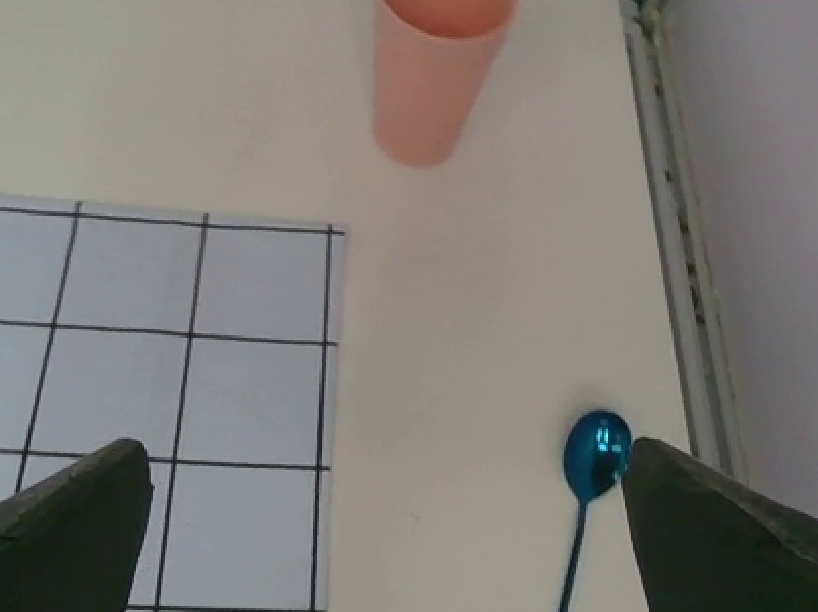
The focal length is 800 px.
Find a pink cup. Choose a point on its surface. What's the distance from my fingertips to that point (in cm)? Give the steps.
Where the fingertips would meet: at (384, 451), depth ≈ 14.9 cm
Pink cup: at (444, 7), depth ≈ 52.0 cm
Forward = object depth - fingertip depth = 52.0 - 14.9 = 37.1 cm
Right of the fingertips ≈ 3.4 cm
Down from the fingertips ≈ -25.0 cm
Total distance = sqrt(forward^2 + right^2 + down^2) = sqrt(37.1^2 + 3.4^2 + (-25.0)^2) = 44.9 cm
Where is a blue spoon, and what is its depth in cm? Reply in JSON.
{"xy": [599, 444], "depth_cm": 46.9}
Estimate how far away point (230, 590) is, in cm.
43.0
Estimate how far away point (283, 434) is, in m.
0.474
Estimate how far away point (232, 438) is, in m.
0.468
